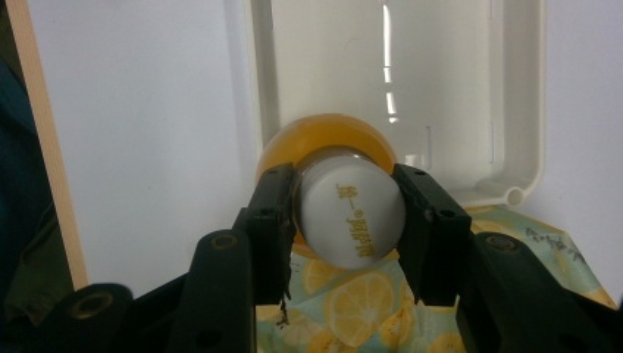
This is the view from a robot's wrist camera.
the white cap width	3.0 cm.
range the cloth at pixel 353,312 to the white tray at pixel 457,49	21.2 cm.
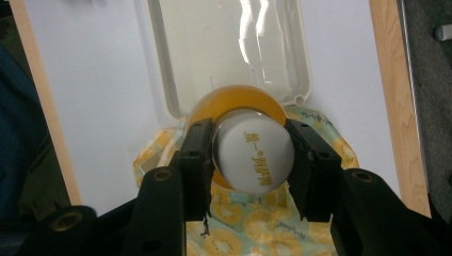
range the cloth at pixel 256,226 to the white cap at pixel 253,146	23.1 cm.
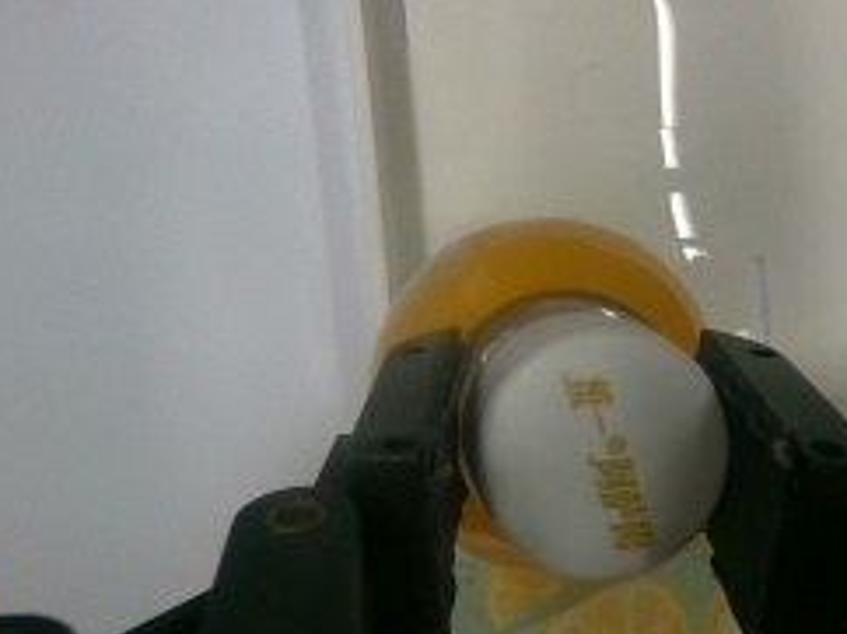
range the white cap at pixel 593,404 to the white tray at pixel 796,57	23.2 cm.
